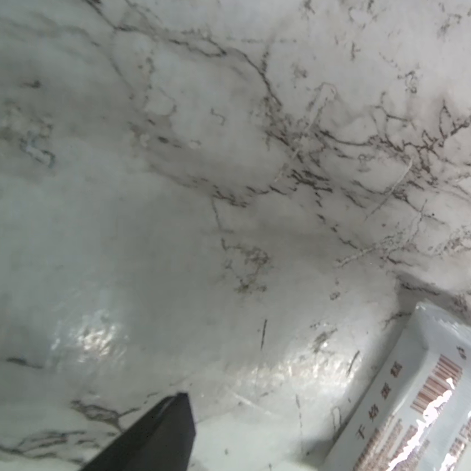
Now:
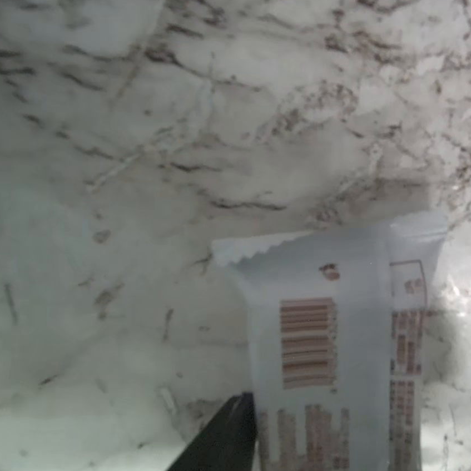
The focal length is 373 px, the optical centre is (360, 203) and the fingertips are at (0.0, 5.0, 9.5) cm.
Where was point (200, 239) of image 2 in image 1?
[388, 307]
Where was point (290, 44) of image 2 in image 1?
[464, 202]
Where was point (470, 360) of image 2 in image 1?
out of view
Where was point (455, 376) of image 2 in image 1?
out of view
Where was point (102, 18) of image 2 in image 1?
[377, 169]
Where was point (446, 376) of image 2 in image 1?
out of view
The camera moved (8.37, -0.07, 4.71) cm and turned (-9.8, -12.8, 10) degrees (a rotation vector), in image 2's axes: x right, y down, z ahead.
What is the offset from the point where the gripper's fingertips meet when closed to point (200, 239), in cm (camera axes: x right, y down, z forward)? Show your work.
Match in image 1: (388, 307)
Lens distortion: small
Corrected for the turn = (388, 307) rotated by (9.8, 12.8, -10) degrees = (485, 230)
Parallax in x = 485 - 200 = 285 px
Pixels from centre = 485 - 360 = 125 px
Depth = (focal length * move right - pixels from centre * move ahead) / parallax = (373 * 8.37 - 125 * 4.71) / 285 = (3122.01 - 588.75) / 285 = 2533.26 / 285 = 8.9 cm
Right of the camera = (x - centre x) * depth / focal length = (200 - 360) * 8.9 / 373 = -3.8 cm
Down from the camera = (y - centre y) * depth / focal length = (239 - 203) * 8.9 / 373 = 0.9 cm
From the fingertips = (right, down, depth) - fingertips = (-3.8, 0.9, 8.9) - (0.0, 5.0, 9.5) = (-3.8, -4.1, -0.6) cm
Would the fingertips close on that exact spot? no
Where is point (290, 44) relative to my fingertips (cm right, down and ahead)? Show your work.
Match in image 1: (464, 202)
Lens distortion: small
Corrected for the turn = (464, 202) rotated by (9.8, 12.8, -10) degrees = (557, 106)
Parallax in x = 557 - 290 = 267 px
Pixels from centre = 557 - 360 = 197 px
Depth = (focal length * move right - pixels from centre * move ahead) / parallax = (373 * 8.37 - 197 * 4.71) / 267 = (3122.01 - 927.87) / 267 = 2194.14 / 267 = 8.2 cm
Right of the camera: about -1.5 cm
Down from the camera: about -3.3 cm
From the fingertips = (right, down, depth) - fingertips = (-1.5, -3.3, 8.2) - (0.0, 5.0, 9.5) = (-1.5, -8.3, -1.3) cm
Would the fingertips close on that exact spot? no
